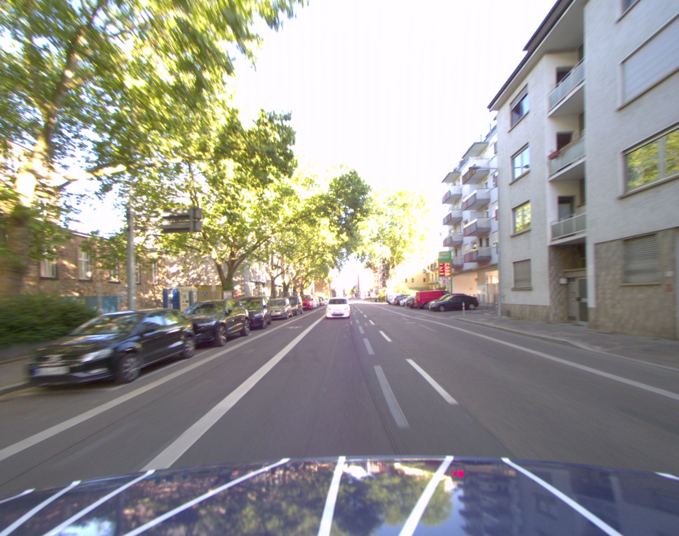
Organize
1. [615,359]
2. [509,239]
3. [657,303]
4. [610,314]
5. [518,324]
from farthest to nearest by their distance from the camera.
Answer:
[509,239] > [518,324] > [610,314] > [657,303] > [615,359]

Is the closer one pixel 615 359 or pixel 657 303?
pixel 615 359

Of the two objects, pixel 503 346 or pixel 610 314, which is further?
pixel 610 314

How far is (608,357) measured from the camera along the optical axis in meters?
8.12

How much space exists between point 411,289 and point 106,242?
208 ft

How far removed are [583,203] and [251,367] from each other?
49.7 ft

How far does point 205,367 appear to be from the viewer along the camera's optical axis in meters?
7.90

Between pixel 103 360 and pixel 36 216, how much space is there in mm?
5494

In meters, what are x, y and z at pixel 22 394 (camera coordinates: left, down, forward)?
(5.27, 2.12, 5.16)

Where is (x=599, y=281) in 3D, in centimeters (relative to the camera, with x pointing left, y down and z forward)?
(-926, 51, 1126)

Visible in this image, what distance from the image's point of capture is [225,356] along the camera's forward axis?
30.8 ft

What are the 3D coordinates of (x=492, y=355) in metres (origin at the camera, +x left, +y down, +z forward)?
(-4.17, 2.40, 8.46)

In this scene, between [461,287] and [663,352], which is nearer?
[663,352]

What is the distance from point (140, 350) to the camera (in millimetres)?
6613

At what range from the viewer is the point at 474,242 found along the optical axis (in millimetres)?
35746

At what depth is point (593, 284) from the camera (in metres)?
11.5

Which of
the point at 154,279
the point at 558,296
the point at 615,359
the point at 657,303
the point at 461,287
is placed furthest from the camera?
the point at 461,287

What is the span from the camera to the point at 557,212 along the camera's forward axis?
14212mm

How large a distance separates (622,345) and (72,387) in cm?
1349

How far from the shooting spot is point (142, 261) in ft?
89.1

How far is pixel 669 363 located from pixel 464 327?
8824 mm

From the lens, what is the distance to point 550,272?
14.0 metres

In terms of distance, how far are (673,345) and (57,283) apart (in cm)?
3706
